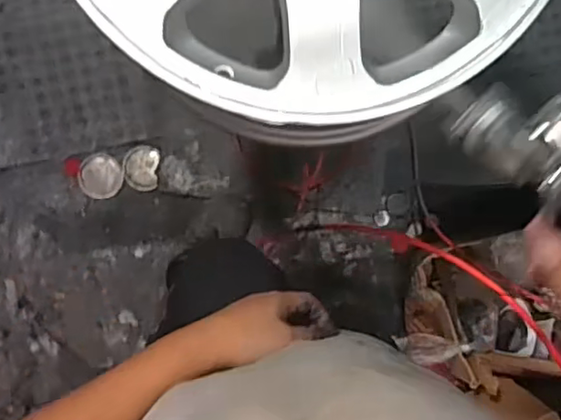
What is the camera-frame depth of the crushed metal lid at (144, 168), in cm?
139.7
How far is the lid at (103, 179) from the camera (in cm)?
138.1
